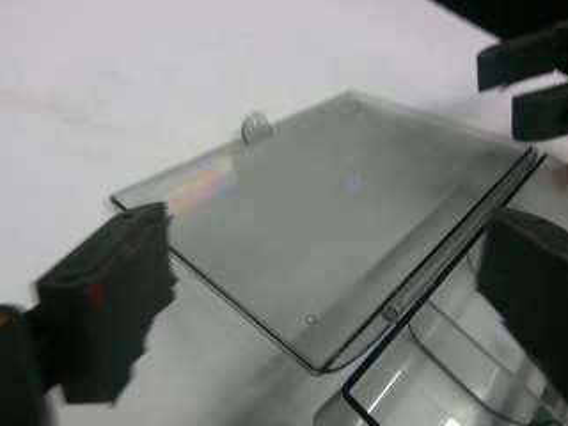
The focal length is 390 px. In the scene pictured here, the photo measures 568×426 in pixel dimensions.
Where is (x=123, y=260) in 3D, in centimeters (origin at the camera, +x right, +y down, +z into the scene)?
(-3.1, 0.9, 7.6)

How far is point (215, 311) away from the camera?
0.16 m

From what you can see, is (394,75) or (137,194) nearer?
(137,194)

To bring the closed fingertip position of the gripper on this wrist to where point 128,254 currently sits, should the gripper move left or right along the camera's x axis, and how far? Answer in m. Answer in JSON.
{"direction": "left", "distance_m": 0.042}

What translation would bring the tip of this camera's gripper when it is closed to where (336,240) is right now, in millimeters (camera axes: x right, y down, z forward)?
(15, 6, 79)

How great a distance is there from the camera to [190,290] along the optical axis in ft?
0.52

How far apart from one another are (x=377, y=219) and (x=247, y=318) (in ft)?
0.30

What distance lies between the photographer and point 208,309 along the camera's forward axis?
6.14 inches

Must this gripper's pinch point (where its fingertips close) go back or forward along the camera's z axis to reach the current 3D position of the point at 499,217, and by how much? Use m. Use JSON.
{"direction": "back", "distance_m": 0.025}

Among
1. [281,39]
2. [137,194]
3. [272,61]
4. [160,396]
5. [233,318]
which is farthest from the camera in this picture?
[281,39]

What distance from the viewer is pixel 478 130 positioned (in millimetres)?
288

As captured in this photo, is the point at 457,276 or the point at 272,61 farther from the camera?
the point at 272,61

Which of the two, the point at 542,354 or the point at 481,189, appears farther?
the point at 481,189

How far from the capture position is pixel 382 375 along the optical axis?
0.15 meters

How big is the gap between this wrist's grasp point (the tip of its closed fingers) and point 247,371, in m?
0.07

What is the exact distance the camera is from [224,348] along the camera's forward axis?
0.15m

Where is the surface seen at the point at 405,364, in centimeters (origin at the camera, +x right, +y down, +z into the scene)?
(5.0, 6.2, 15.6)

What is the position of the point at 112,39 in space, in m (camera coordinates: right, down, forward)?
(-0.116, -0.117, 0.261)

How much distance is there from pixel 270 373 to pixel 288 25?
0.944 ft

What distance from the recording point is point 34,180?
177 mm

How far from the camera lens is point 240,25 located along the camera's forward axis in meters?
0.31

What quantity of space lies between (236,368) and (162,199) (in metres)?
0.09

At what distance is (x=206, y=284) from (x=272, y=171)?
7.8 cm

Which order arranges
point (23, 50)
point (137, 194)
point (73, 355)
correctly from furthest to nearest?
point (23, 50) > point (137, 194) > point (73, 355)

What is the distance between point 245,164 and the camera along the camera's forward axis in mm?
213

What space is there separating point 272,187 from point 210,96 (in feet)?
0.27

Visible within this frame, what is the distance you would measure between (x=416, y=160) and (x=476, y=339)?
0.391 feet
